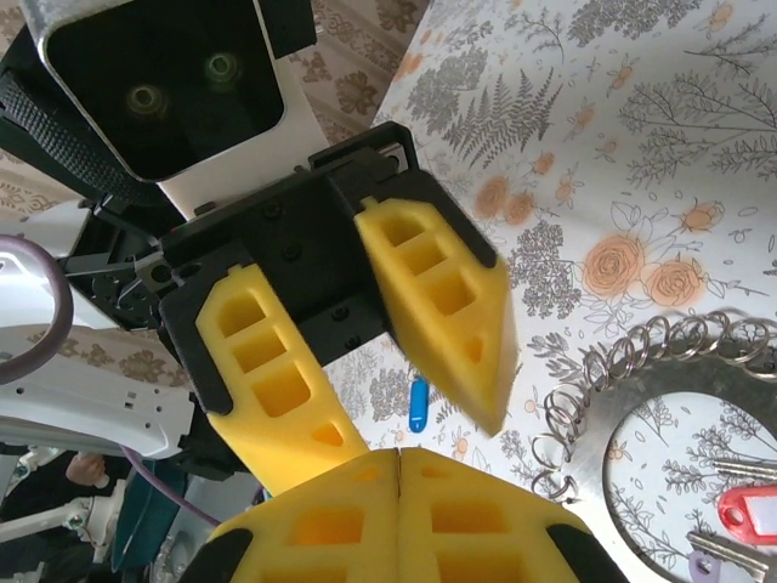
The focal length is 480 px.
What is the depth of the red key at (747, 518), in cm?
18.9
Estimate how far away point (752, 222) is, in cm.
23.5
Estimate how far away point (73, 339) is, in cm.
72.6
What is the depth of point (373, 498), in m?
0.07
